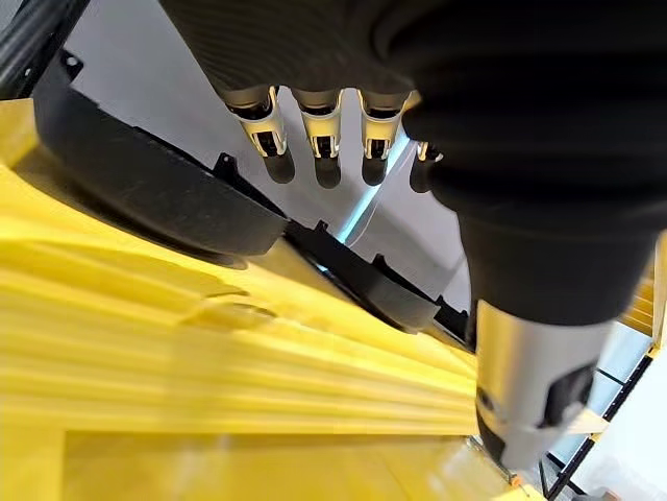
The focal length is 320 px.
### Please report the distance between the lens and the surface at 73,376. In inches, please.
4.3

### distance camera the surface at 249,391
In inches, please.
6.3

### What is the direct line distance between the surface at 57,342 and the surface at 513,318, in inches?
5.2

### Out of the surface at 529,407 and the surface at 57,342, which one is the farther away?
surface at 57,342

